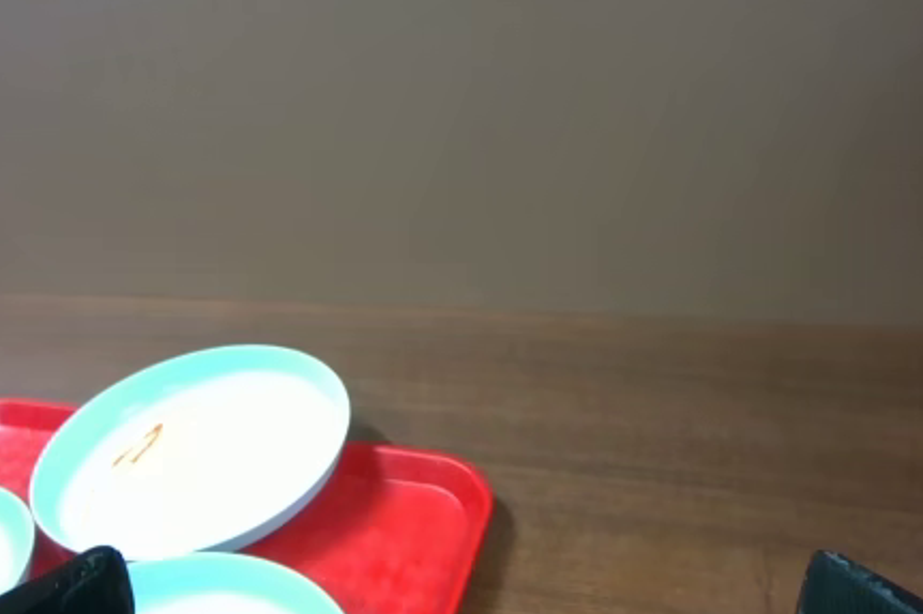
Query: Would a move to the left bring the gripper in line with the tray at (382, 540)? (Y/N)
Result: Y
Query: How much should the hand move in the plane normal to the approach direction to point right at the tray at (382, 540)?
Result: left by 4.5 centimeters, then down by 18.2 centimeters
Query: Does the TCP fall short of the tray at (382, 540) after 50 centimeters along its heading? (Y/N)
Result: N
